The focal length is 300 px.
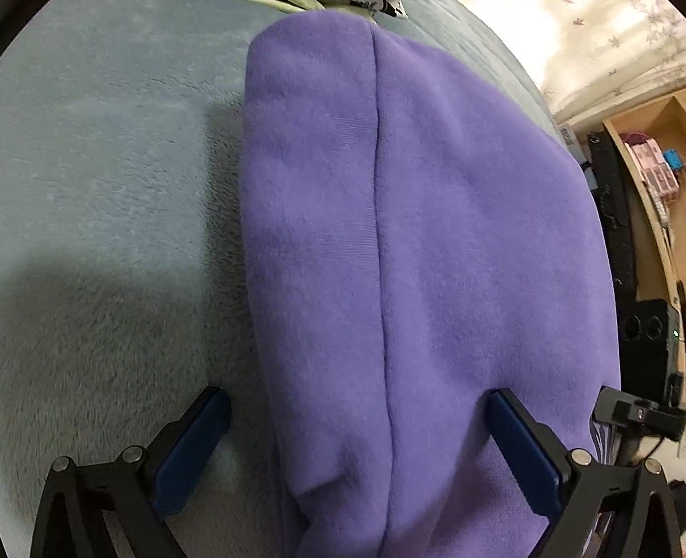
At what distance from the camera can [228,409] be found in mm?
88

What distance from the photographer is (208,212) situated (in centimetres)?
9.9

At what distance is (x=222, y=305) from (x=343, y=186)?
55mm

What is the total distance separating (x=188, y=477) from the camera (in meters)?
0.062

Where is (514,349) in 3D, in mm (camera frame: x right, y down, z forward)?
(68, 27, 104)

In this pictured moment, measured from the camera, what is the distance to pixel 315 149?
0.290ft

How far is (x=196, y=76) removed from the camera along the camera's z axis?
0.357ft

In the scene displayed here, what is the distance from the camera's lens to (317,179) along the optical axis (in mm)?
87

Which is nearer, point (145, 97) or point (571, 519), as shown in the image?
point (571, 519)

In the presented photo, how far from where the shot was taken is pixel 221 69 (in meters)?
0.117

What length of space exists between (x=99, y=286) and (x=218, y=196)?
0.053 meters

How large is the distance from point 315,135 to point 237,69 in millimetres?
87

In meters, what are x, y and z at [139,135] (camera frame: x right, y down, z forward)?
(-0.079, -0.057, 0.088)

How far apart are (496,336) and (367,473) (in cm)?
6.9

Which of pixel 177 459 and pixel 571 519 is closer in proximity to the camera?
pixel 571 519

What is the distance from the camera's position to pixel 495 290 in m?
0.106

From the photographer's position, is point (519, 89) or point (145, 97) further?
point (519, 89)
